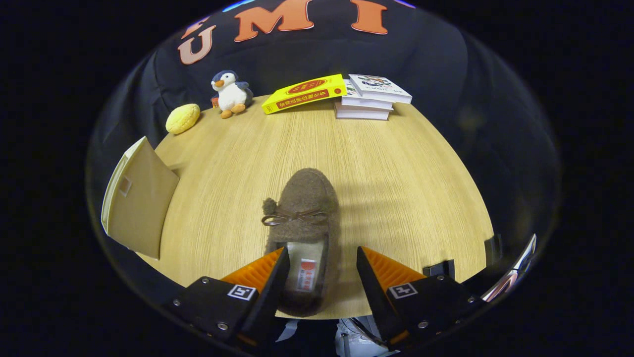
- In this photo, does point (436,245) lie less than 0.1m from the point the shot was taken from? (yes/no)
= no
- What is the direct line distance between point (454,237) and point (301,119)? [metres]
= 0.490
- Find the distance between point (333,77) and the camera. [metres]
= 0.432
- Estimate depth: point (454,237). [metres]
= 0.204
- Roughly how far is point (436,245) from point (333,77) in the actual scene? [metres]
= 0.595
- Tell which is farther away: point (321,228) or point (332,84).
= point (332,84)
